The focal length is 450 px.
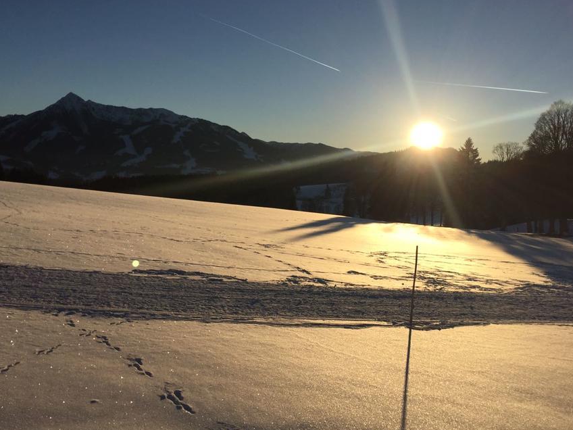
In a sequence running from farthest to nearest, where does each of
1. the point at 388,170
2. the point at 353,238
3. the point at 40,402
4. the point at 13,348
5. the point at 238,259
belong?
1. the point at 388,170
2. the point at 353,238
3. the point at 238,259
4. the point at 13,348
5. the point at 40,402

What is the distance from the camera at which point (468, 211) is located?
5590cm

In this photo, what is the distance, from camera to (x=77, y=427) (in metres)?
2.88

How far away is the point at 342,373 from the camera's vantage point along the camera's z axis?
4212 mm

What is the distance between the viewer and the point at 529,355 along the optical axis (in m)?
5.29

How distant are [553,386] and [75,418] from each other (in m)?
4.17

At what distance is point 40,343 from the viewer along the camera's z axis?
416 cm

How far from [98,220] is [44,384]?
10653 millimetres

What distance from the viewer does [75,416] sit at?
9.90 ft

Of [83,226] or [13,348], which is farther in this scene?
[83,226]

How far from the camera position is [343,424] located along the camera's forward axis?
10.7ft

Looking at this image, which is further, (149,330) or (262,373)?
(149,330)

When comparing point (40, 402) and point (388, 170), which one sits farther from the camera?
point (388, 170)

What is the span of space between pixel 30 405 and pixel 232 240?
9872 mm

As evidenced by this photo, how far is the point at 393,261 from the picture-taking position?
12.4 m

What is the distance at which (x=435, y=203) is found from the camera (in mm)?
59487

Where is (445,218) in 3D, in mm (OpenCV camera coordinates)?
(21027, 395, 58819)

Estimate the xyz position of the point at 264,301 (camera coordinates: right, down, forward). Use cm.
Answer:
(-34, 134, 694)

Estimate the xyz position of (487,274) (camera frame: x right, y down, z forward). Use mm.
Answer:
(5381, 1580, 11952)

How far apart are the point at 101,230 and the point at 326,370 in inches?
344

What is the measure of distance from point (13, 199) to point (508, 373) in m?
16.0

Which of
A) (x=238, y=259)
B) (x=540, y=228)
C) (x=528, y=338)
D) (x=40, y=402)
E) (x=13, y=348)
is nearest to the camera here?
(x=40, y=402)

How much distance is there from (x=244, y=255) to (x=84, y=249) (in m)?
3.55
